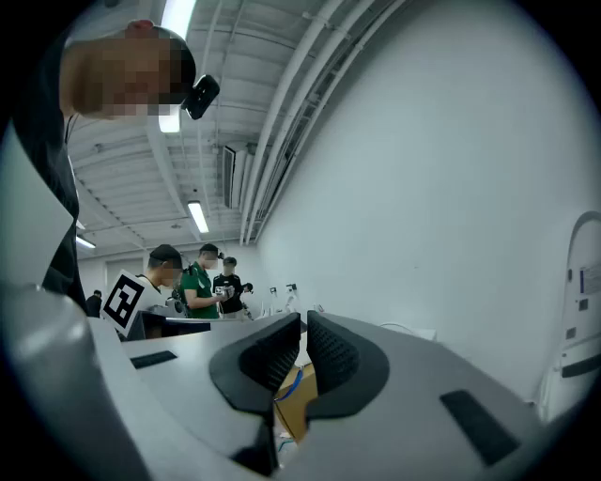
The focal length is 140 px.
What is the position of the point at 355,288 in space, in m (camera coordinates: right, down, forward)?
(0.440, 0.403, 1.118)

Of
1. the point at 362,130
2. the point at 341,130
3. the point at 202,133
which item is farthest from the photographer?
the point at 202,133

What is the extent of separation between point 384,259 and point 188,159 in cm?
246.7

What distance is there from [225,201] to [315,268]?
6.494 ft

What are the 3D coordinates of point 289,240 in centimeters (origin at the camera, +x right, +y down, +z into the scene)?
(-19.4, -0.6, 216.4)

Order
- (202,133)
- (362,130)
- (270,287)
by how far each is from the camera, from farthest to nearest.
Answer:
(270,287), (202,133), (362,130)

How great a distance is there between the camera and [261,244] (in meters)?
3.713

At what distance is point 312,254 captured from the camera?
1.645m

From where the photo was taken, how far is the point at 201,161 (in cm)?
138.8

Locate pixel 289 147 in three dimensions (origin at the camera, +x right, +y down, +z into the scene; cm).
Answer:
(-16.1, -117.4, 160.8)

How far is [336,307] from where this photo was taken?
1.345 meters

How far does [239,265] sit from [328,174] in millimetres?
3589

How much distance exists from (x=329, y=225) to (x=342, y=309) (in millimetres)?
816

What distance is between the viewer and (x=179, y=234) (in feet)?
10.179

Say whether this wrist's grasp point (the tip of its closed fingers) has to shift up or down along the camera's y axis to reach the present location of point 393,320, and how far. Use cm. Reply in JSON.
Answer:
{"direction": "down", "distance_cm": 49.9}

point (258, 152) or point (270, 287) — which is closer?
point (258, 152)

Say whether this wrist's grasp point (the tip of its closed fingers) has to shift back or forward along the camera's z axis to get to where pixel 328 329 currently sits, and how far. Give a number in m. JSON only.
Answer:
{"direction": "back", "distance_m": 0.023}

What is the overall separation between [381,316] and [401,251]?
50.8cm

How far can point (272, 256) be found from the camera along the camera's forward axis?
2976 mm

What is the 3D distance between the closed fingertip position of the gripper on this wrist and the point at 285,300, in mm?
2784

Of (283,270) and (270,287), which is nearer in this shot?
(283,270)

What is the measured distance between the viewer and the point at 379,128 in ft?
2.412

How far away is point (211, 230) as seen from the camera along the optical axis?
3.484 meters

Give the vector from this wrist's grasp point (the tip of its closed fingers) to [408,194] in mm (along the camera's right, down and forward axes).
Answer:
(604, -311, 577)

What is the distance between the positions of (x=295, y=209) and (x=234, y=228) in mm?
2572

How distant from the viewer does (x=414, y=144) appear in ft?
1.908

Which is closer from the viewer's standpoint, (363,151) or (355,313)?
(363,151)
